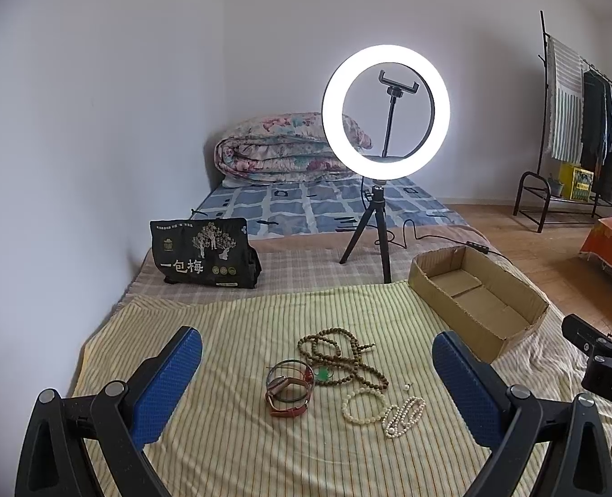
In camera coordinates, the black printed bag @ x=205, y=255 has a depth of 54.5 cm.
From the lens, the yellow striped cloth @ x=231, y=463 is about 25.1 cm away.
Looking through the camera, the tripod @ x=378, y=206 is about 54.5 cm away.
